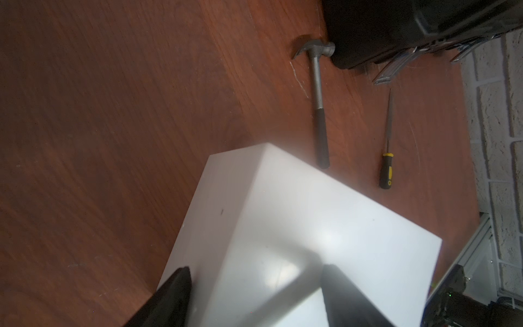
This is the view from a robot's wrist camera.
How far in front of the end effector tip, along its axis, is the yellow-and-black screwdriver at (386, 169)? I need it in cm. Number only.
22.7
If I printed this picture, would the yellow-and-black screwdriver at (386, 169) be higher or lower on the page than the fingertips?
higher
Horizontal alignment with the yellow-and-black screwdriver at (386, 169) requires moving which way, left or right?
right
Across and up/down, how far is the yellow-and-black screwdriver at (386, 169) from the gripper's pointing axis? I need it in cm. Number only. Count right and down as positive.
[23.0, 6.5]
